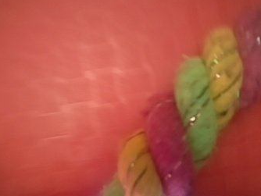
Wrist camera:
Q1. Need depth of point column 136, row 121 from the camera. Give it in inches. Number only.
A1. 3.2

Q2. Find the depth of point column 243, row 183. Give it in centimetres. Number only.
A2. 7.9

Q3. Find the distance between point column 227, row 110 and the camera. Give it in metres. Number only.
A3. 0.075

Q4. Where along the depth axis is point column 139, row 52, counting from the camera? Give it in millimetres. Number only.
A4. 83

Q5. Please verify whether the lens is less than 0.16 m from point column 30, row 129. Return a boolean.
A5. true

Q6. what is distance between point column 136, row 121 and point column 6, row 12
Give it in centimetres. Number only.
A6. 5.5

